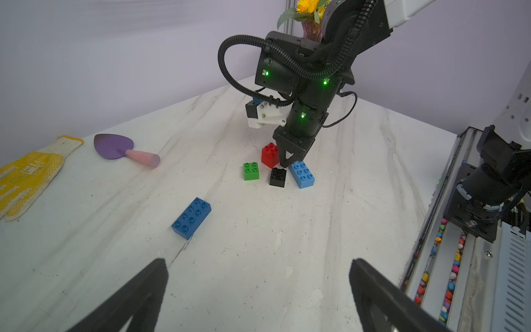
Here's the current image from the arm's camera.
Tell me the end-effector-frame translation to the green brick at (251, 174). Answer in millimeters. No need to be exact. left: 23, down: 115, forward: 290
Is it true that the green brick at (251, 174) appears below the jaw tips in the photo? no
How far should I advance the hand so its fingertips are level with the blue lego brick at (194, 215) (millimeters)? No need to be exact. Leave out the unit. 194
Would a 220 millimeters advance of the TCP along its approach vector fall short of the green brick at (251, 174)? yes
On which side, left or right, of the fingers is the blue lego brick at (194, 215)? left
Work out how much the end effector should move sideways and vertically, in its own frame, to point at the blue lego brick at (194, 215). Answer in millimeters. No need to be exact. left: 120, down: 137
